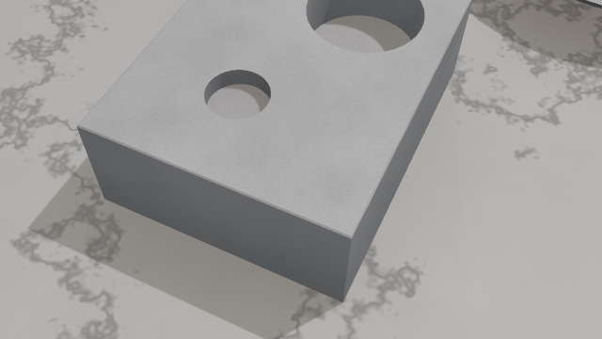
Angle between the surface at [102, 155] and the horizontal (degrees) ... 90
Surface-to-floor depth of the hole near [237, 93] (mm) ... 7
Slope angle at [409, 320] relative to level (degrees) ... 0
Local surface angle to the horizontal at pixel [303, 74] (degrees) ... 0
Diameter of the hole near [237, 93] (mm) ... 22
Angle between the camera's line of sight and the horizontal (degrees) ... 53
